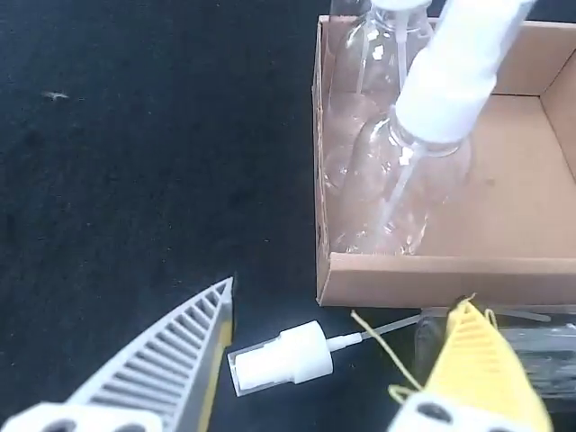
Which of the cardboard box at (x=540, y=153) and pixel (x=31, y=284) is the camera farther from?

the cardboard box at (x=540, y=153)

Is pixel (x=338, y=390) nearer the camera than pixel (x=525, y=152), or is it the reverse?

pixel (x=338, y=390)

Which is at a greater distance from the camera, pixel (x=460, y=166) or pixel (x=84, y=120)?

pixel (x=84, y=120)

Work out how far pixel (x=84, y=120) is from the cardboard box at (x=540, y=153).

approximately 28.4 cm

